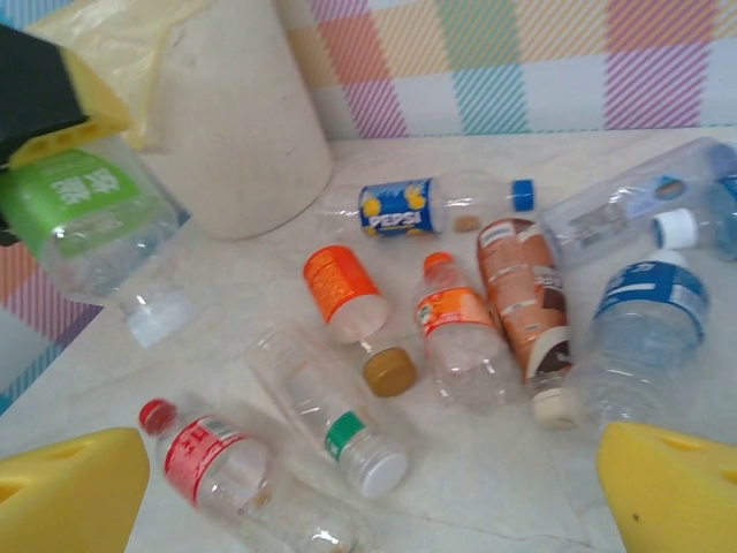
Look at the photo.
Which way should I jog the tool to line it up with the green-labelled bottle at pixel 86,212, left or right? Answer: Left.
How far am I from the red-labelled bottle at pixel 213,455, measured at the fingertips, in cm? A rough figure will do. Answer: 27 cm.
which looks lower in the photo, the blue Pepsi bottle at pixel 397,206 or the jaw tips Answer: The jaw tips.
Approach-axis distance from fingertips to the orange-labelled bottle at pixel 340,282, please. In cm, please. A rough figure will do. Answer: 29 cm.
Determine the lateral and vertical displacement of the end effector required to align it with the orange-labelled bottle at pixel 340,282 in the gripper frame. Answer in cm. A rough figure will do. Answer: Left by 2 cm and down by 11 cm.
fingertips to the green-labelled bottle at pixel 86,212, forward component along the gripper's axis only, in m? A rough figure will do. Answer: 0.12 m.
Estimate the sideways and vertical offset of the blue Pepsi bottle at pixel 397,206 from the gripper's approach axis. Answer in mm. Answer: Right by 32 mm and down by 65 mm.
